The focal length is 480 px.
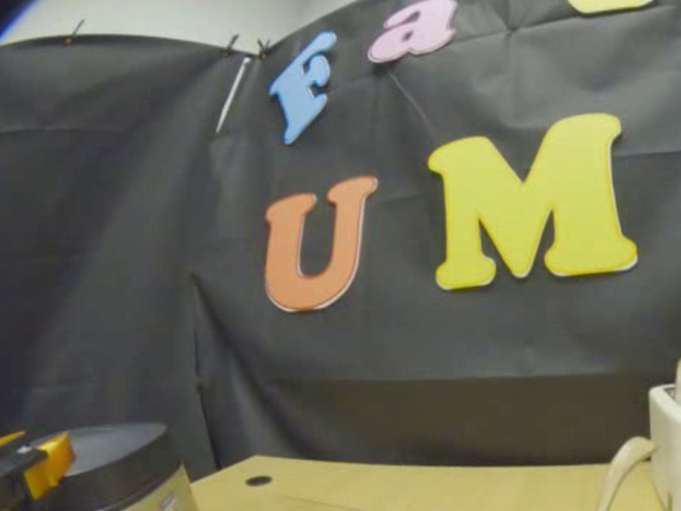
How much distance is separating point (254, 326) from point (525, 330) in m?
0.668

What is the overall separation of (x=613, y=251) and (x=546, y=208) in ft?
0.474

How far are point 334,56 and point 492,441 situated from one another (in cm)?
114.9

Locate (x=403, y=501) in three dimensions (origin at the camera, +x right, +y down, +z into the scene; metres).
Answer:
(0.073, 0.418, 0.647)

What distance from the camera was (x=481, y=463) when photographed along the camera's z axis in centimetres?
74.3

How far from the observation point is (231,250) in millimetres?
1278

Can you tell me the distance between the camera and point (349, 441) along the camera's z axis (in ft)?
3.074

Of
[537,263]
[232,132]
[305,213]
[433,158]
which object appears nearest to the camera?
[537,263]

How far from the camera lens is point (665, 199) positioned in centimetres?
62.0

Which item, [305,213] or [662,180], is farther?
[305,213]

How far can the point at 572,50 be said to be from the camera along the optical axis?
2.597ft

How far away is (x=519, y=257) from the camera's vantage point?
0.765 m

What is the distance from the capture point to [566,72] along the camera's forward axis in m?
0.789

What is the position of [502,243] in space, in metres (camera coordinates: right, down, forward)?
(0.272, -0.027, 0.791)

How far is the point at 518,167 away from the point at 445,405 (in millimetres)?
497

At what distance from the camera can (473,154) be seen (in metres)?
0.870

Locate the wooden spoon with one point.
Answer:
(611, 488)

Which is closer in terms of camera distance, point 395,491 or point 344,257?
point 395,491
